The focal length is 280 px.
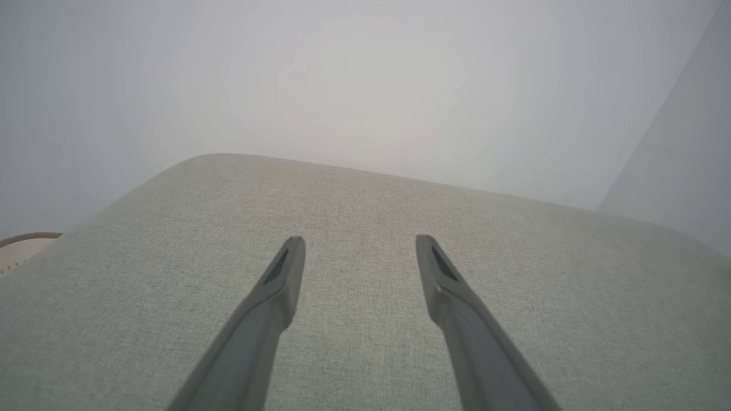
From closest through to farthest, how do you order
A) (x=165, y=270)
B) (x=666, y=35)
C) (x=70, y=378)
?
(x=70, y=378)
(x=165, y=270)
(x=666, y=35)

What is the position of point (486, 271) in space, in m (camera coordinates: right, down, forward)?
(0.134, 0.059, 0.310)

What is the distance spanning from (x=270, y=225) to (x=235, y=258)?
63mm

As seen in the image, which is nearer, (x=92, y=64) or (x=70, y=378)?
(x=70, y=378)

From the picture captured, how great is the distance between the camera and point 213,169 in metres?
0.451

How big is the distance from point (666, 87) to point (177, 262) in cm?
101.0

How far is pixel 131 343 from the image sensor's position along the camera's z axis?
0.197m

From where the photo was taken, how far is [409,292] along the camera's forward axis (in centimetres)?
27.0

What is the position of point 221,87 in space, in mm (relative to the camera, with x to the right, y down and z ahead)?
(-330, -300, 622)

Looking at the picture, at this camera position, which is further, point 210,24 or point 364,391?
point 210,24

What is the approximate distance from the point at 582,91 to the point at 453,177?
1.123ft

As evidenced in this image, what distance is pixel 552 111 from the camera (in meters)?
0.641

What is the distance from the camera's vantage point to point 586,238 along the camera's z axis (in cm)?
41.0

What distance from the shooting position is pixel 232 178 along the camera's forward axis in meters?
0.427

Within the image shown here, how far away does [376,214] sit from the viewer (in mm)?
376

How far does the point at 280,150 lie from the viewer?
695mm

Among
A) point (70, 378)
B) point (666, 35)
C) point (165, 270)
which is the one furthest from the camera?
point (666, 35)

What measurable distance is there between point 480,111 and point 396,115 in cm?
19.6

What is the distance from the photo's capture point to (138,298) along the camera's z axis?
0.225 meters

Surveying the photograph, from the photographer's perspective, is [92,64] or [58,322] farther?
[92,64]

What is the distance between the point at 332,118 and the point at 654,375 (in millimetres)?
663

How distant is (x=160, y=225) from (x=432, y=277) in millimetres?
339

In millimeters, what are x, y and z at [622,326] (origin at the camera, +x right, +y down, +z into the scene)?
(264, 111, 274)
